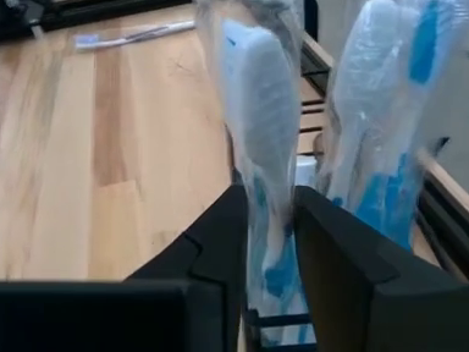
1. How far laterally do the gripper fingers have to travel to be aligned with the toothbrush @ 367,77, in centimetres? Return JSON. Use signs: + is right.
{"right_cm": 2.9}
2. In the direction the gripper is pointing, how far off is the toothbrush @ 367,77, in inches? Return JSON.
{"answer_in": 0.8}
